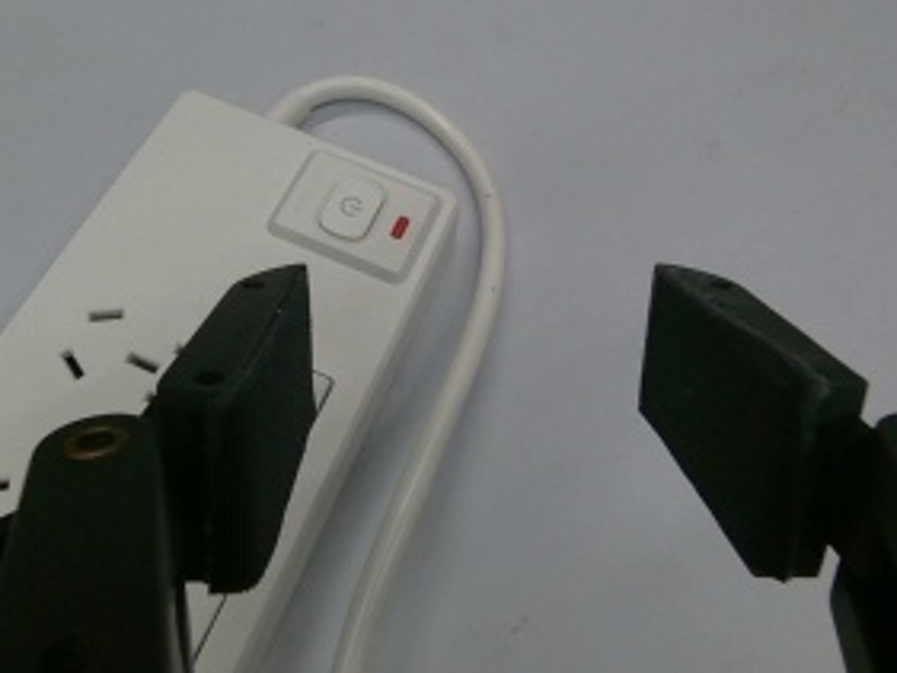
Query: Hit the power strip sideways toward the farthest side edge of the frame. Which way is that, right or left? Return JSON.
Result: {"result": "right"}
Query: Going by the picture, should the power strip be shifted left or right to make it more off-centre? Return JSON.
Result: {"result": "left"}
